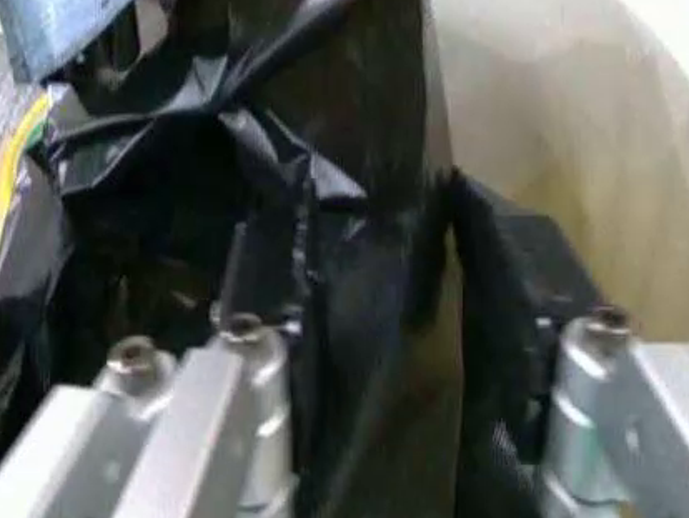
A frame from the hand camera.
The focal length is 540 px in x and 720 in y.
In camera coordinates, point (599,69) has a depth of 173mm.
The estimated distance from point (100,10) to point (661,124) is 171mm.
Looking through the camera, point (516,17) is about 192mm away.
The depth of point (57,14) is 168mm.
